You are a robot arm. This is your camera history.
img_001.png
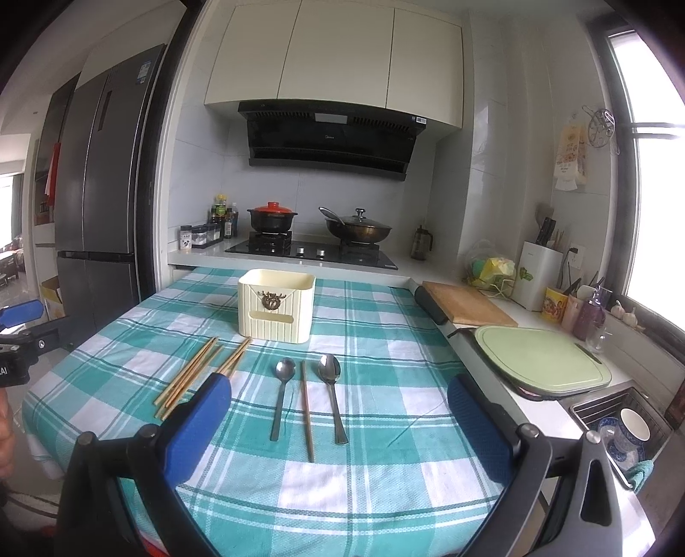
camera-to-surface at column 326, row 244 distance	142.5 cm
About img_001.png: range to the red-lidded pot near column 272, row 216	115.9 cm
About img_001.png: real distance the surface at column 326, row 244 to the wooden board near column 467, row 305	90.4 cm
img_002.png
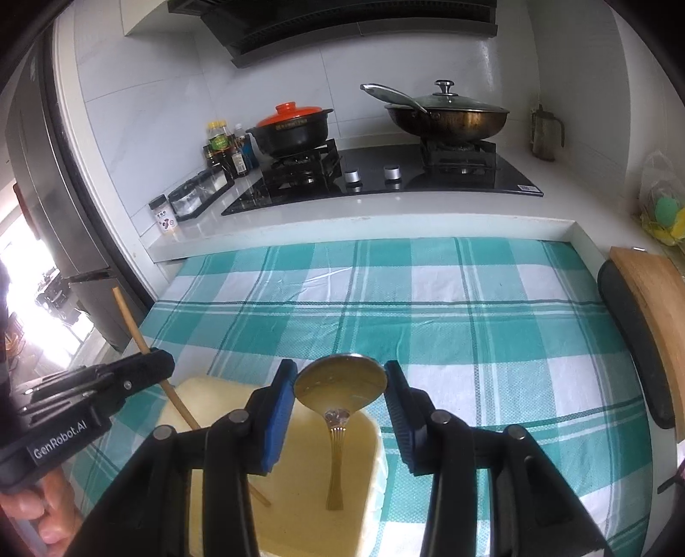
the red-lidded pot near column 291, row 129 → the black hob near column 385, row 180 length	27.8 cm
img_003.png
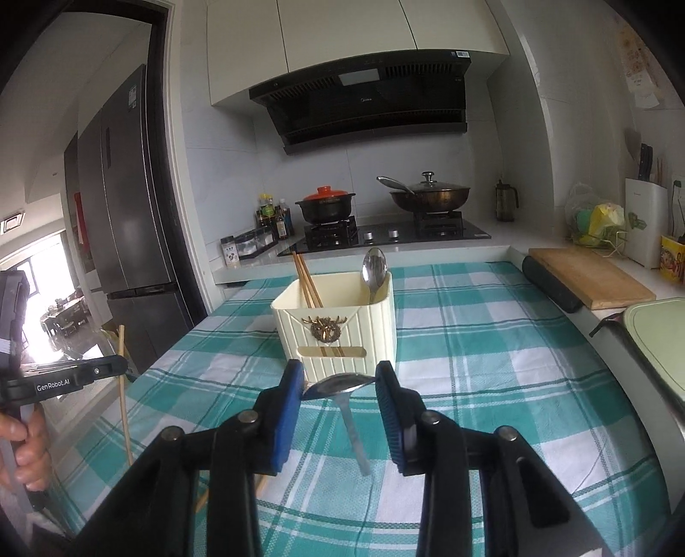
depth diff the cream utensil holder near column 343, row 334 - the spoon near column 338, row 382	21.7 cm
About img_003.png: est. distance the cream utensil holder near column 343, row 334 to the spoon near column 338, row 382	21.7 cm
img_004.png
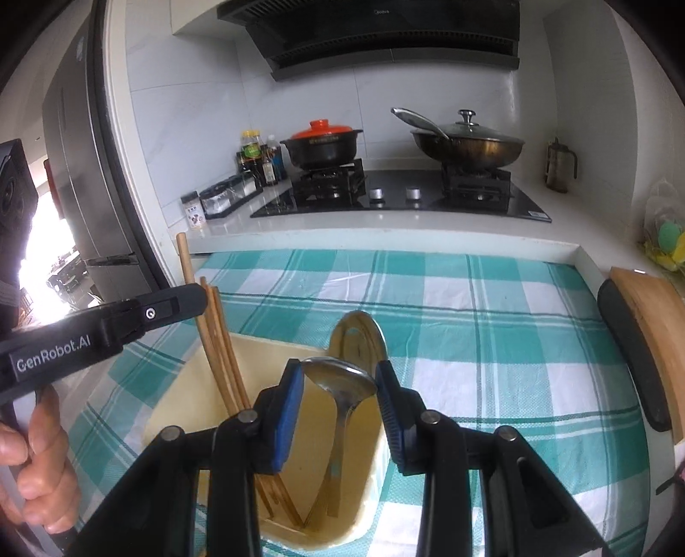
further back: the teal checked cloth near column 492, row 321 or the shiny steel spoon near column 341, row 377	the teal checked cloth
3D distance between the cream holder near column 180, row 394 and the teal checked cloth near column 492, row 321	38.2 cm
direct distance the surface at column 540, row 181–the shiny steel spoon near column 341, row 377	106.0 cm
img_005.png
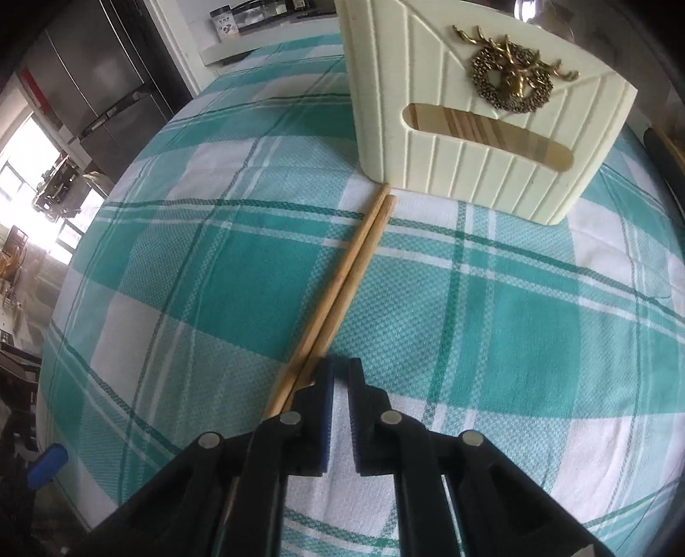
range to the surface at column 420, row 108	10.1 cm
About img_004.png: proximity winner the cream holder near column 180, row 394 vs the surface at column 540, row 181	the cream holder near column 180, row 394
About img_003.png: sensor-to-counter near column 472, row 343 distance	39.1 cm
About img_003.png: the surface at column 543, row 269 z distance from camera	45.3 cm
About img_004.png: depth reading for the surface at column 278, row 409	8.3 cm
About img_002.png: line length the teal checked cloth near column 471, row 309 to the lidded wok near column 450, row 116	40.3 cm
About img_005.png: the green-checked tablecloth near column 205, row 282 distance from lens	15.7 cm
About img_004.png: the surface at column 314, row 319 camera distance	39.4 cm
